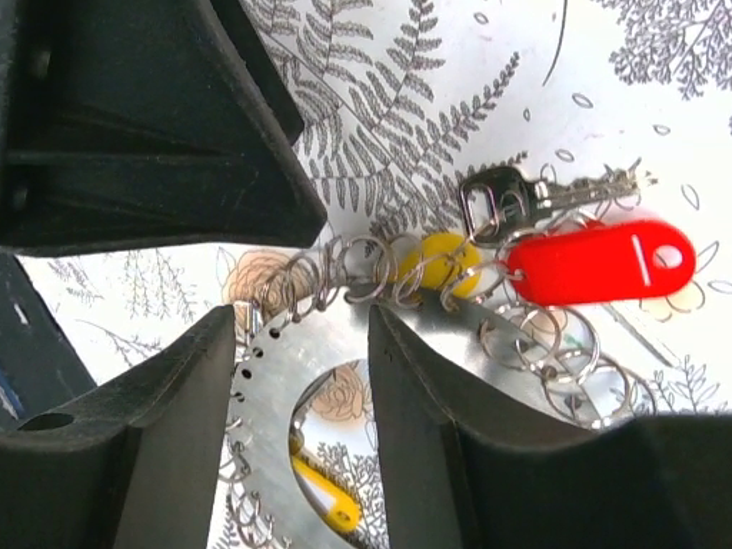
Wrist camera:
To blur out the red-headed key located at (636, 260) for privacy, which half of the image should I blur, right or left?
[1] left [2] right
2
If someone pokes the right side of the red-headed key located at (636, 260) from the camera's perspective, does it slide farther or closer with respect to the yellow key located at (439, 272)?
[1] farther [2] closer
2
